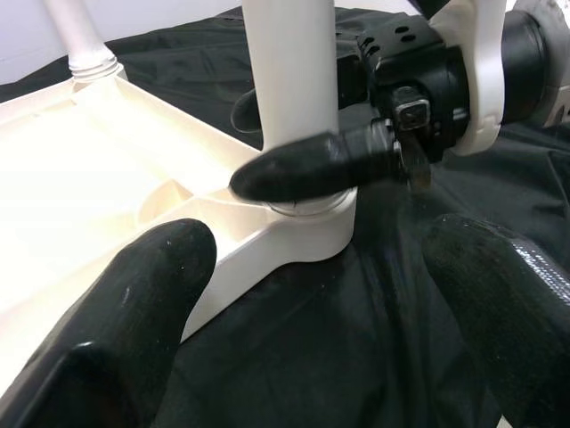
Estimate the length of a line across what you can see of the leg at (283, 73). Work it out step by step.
Physical size ≈ 3.5 cm
Edges: (253, 75), (336, 72)
Size in the image = √((336 − 253)² + (75 − 72)²) = 83 px
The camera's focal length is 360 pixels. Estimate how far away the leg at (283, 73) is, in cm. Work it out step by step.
Distance from the camera = focal length × physical size / size in the image = 360 × 3.5 / 83 = 15.2 cm
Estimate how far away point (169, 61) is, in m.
0.44
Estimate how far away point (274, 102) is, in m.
0.15
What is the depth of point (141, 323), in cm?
6.3
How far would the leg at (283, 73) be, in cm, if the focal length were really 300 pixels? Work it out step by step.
Distance from the camera = focal length × physical size / size in the image = 300 × 3.5 / 83 = 12.7 cm
